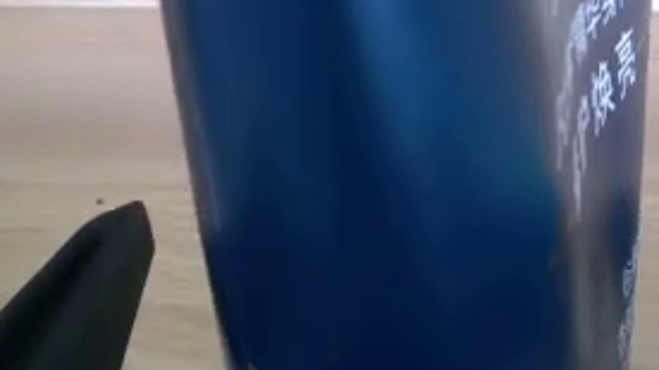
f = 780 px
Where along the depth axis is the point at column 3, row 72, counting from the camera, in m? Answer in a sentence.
The distance between the lens and the point at column 3, row 72 is 0.354 m.
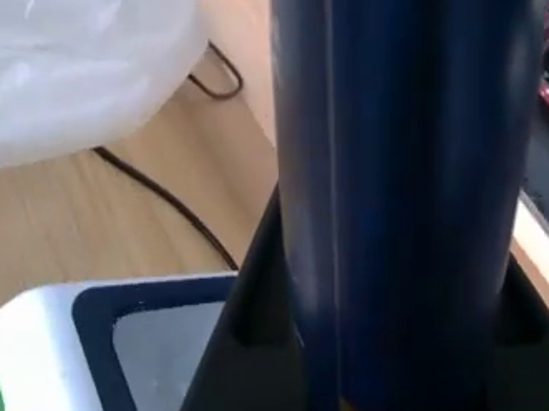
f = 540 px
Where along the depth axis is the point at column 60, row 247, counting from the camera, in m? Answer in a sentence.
The distance between the lens and the point at column 60, row 247 is 0.270 m.
